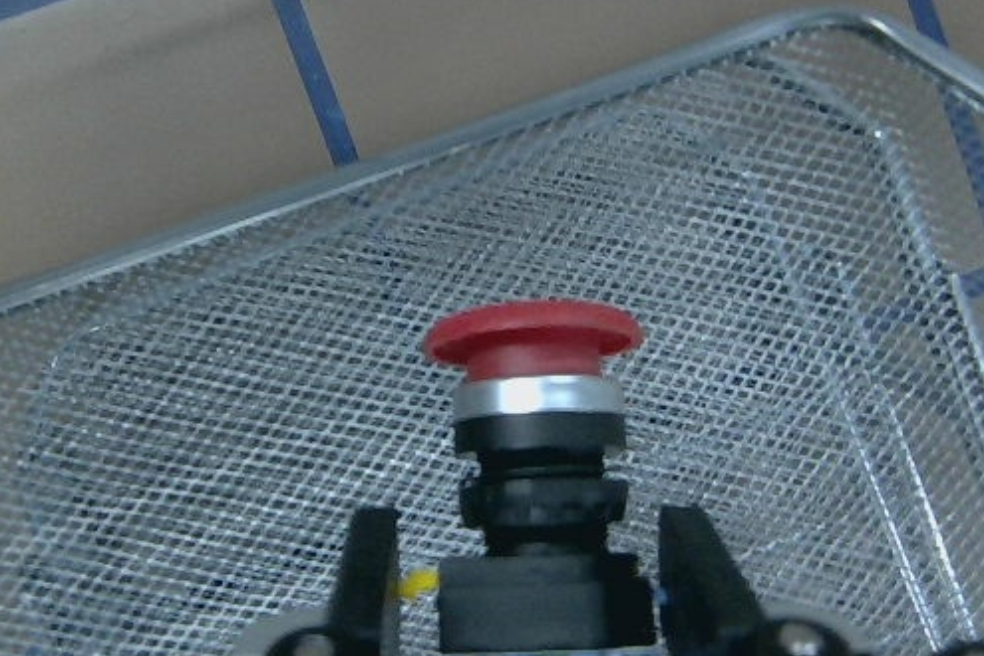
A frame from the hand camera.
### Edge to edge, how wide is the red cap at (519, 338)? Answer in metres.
0.012 metres

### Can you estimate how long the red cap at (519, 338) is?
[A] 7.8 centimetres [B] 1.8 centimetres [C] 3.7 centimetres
C

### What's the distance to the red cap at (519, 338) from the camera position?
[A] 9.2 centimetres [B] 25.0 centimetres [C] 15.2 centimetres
C

